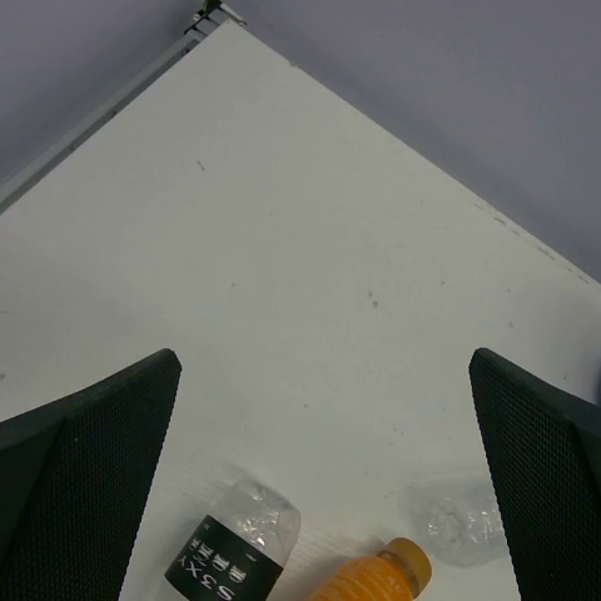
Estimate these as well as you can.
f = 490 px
finger-to-tan cap at pixel 405,550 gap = 28 centimetres
side shift to align with the small orange plastic bottle at pixel 396,575 = 4 centimetres to the right
the small orange plastic bottle at pixel 396,575 camera distance = 34 centimetres
